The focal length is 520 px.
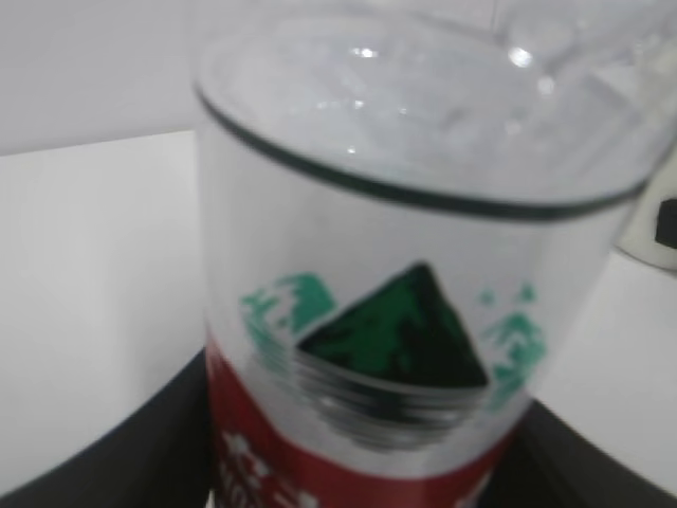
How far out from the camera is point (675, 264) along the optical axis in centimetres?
24.1

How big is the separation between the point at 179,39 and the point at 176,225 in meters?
0.12

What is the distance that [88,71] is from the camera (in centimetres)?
28.5

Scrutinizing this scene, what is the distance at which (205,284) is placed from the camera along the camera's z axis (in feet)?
0.69

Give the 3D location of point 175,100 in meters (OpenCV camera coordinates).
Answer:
(-0.099, -0.083, 0.318)

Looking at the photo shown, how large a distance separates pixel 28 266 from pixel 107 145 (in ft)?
0.37

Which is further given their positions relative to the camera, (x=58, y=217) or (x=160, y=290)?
(x=58, y=217)

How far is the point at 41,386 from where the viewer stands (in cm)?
16.2

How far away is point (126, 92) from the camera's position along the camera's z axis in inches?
11.87

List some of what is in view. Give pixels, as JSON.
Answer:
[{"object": "bottle", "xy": [402, 265]}]

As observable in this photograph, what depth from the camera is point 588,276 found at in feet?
0.76

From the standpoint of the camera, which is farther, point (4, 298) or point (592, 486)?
point (4, 298)

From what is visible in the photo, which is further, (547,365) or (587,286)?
(587,286)

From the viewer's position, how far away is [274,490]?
0.260ft

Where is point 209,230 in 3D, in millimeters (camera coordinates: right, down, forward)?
(-61, -3, 248)

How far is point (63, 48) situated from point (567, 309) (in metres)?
0.28

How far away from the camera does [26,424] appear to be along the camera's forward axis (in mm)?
151

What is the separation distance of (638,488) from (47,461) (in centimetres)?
14.2
